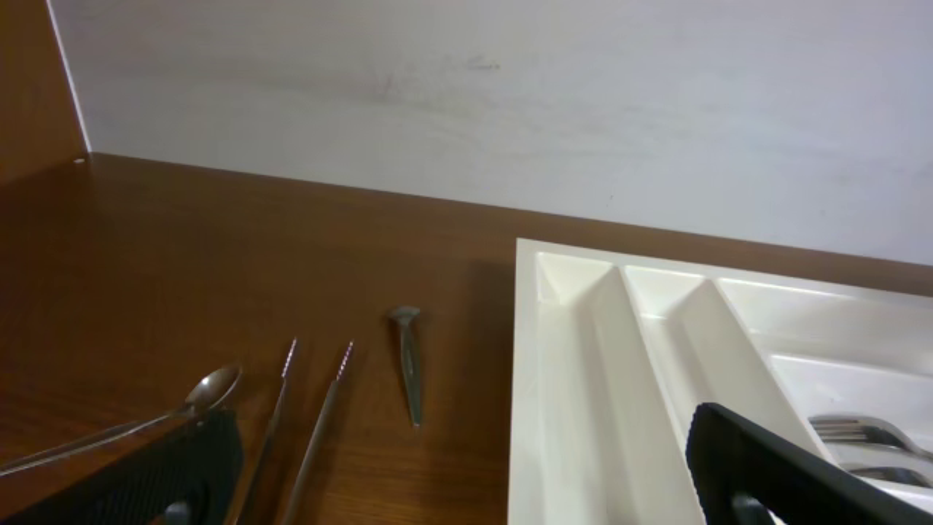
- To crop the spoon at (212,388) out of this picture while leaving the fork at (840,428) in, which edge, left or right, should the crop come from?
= left
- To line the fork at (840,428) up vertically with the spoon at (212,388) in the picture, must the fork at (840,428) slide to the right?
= no
